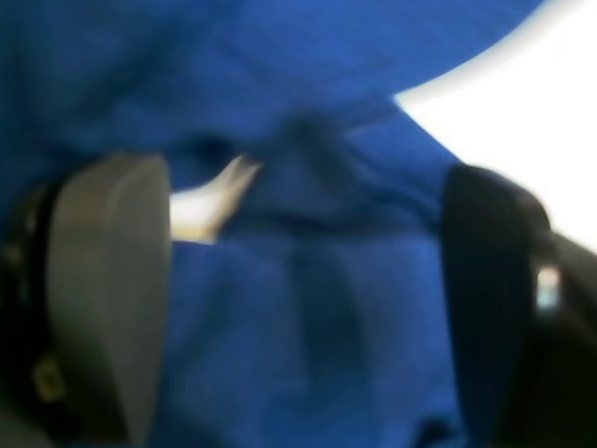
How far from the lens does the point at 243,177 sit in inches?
7.41

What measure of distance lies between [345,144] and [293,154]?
0.015 metres

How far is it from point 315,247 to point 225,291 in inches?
1.10

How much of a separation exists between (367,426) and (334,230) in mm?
58

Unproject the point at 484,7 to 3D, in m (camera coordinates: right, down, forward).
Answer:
(0.056, -0.065, 0.207)

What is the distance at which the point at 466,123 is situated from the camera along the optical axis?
0.210 m

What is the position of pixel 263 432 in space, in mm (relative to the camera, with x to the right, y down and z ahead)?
(-10, 59, 186)

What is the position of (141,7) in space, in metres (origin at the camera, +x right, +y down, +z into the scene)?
(-0.040, -0.055, 0.174)

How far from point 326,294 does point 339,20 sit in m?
0.075

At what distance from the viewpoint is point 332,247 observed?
0.188 m

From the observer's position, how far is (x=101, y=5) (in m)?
0.173

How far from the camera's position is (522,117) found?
8.39 inches

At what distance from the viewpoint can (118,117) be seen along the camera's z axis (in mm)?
178

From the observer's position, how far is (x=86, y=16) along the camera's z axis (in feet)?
0.565

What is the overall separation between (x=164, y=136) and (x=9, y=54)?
0.142 feet

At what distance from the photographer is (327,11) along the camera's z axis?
0.184m

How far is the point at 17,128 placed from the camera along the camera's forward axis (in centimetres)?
17.4
